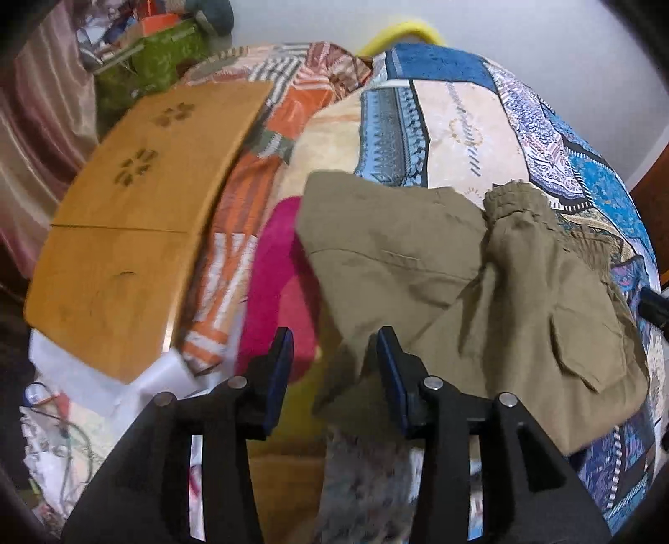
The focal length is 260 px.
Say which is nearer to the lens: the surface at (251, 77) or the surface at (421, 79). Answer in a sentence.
For the surface at (251, 77) versus the surface at (421, 79), closer to the camera is the surface at (421, 79).

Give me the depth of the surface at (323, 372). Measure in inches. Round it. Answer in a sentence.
From the lens, the surface at (323, 372) is about 6 in away.

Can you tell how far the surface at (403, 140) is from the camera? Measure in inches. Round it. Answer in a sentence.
From the look of it, the surface at (403, 140) is 11 in from the camera.

